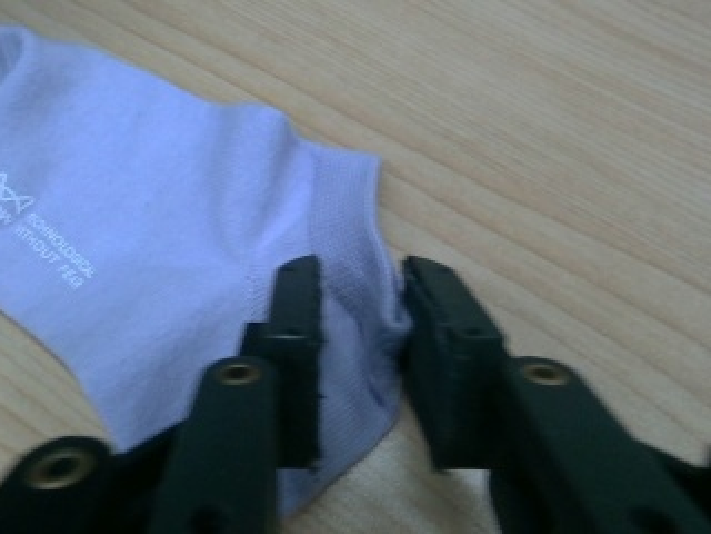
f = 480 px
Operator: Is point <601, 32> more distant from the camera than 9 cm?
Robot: Yep.
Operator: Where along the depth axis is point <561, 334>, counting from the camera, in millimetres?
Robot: Approximately 114 mm.
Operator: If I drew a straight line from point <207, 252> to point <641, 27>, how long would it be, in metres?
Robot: About 0.161 m apart.
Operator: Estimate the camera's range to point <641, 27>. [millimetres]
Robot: Roughly 165 mm from the viewpoint.
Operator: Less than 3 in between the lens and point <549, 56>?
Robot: Nope.
